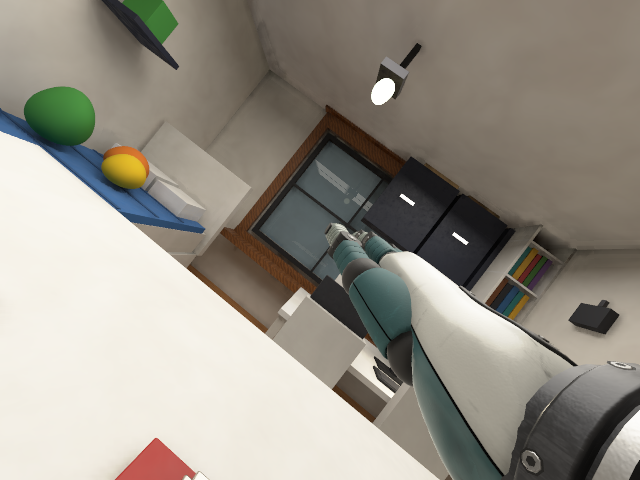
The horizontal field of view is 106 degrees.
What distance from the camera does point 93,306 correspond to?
36.3cm

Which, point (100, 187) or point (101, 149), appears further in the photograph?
point (101, 149)

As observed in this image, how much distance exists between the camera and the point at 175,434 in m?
0.29

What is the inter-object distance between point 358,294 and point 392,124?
2796 millimetres

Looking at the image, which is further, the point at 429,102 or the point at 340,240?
the point at 429,102

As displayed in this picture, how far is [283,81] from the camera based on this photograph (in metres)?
3.23

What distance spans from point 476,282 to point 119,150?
3382 mm

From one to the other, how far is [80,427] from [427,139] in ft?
8.97

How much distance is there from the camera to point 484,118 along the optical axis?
68.74 inches

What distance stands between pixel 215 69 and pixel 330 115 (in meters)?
1.38

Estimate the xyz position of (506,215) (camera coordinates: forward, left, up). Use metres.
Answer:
(2.540, -1.976, 0.260)

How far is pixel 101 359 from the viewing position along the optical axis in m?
0.30

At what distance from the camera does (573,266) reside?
86.14 inches

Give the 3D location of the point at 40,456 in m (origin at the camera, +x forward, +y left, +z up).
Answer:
(0.201, 0.234, -0.181)

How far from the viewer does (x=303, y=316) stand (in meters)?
1.41

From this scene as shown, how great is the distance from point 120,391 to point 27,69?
7.702 feet

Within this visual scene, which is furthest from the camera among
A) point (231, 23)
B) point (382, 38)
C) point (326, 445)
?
point (231, 23)

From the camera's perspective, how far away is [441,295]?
9.1 centimetres

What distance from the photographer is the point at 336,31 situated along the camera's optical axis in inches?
77.31

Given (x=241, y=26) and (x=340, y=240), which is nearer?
(x=340, y=240)

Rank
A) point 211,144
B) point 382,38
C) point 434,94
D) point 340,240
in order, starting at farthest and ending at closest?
point 211,144 → point 434,94 → point 382,38 → point 340,240

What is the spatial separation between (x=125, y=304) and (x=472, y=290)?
9.551 feet

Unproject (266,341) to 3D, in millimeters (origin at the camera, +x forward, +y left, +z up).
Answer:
(626, 140, -265)
